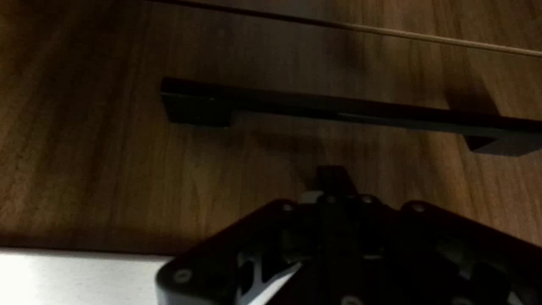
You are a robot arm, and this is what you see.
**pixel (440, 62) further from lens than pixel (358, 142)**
Yes.

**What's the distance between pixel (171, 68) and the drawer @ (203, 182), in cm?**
Approximately 8 cm.

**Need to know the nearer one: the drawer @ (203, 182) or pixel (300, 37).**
The drawer @ (203, 182), I think.

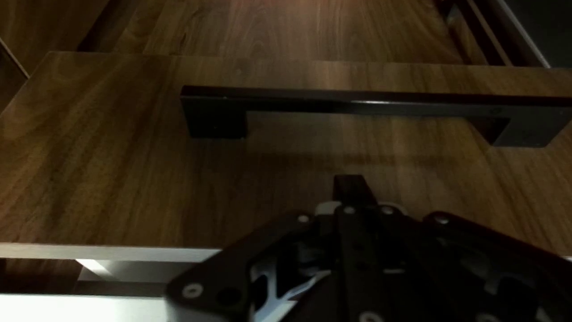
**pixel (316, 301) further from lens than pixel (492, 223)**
No.

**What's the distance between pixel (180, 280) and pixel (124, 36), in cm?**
Approximately 44 cm.

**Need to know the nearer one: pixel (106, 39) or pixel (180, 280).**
Pixel (180, 280), I think.

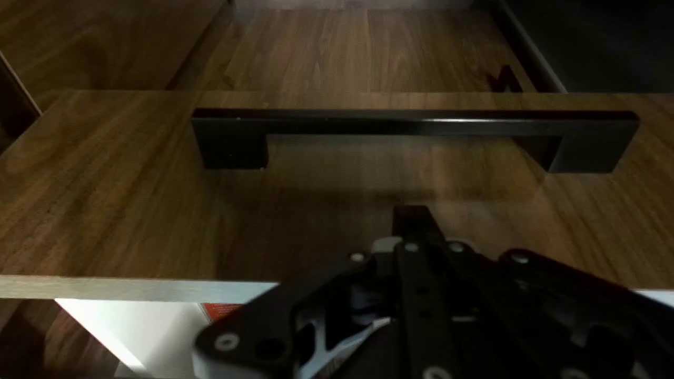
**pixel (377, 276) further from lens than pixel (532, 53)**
No.

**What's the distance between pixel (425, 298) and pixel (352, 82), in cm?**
Approximately 56 cm.

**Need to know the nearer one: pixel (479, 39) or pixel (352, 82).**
Pixel (352, 82), I think.

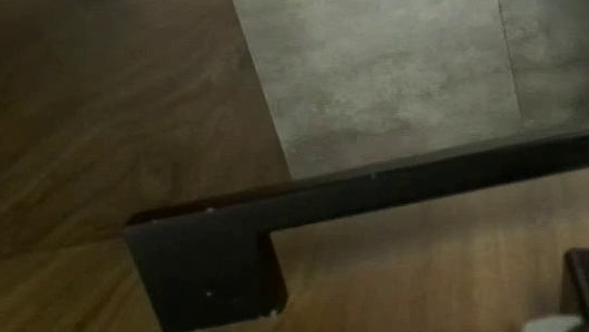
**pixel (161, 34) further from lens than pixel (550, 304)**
Yes.

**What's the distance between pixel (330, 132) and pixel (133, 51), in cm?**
Approximately 37 cm.

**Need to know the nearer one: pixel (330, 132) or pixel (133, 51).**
Pixel (133, 51), I think.

